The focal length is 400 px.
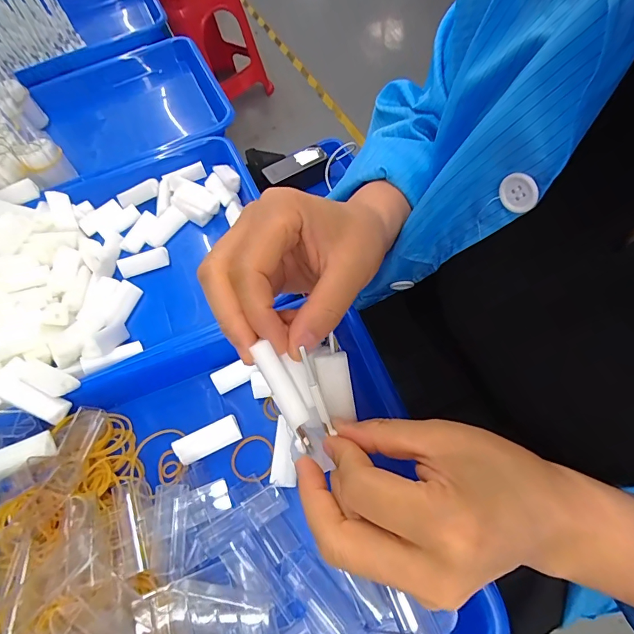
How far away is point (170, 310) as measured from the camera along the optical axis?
1.192 feet

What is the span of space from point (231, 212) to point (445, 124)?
0.235 metres

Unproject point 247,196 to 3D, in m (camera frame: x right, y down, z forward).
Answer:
(-0.073, -0.126, 0.418)

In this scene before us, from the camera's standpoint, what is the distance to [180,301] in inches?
14.43

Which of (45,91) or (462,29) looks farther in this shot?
(45,91)

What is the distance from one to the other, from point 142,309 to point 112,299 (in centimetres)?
2.8

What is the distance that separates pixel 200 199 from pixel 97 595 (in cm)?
32.7

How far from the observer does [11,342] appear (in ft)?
1.031

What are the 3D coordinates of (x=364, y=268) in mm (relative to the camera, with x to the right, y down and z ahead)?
(25, -26, 211)

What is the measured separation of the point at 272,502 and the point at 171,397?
120 mm

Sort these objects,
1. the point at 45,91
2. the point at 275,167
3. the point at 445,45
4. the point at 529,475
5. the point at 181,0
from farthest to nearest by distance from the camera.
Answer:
the point at 181,0 > the point at 275,167 > the point at 45,91 > the point at 445,45 > the point at 529,475

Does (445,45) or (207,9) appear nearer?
(445,45)

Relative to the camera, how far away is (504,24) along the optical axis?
0.654 feet

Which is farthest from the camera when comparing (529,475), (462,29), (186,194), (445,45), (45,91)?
(45,91)

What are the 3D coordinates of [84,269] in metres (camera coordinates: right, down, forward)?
(-0.218, -0.044, 0.373)

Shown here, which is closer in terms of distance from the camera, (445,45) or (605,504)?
(605,504)

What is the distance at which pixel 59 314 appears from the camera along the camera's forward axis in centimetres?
34.7

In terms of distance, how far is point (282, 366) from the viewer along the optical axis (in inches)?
7.49

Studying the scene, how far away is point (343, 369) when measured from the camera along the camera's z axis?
8.22 inches

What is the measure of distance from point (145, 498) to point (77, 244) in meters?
0.253

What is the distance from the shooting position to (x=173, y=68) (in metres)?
0.585

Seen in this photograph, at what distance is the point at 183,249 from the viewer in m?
0.397

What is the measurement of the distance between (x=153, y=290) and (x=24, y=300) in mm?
104
